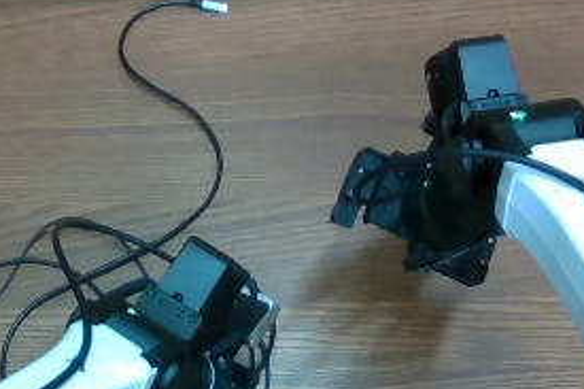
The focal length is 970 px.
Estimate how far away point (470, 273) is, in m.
0.823
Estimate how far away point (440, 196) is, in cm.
73.4
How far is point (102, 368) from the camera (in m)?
0.591
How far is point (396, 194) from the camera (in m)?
0.796
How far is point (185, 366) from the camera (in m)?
0.658
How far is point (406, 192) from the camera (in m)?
0.793
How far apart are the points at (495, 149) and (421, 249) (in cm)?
19.3
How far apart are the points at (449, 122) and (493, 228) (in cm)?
16.2
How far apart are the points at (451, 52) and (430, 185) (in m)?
0.101
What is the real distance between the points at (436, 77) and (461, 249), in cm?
15.1
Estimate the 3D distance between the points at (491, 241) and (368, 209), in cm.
12.2
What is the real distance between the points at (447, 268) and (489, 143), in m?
0.209
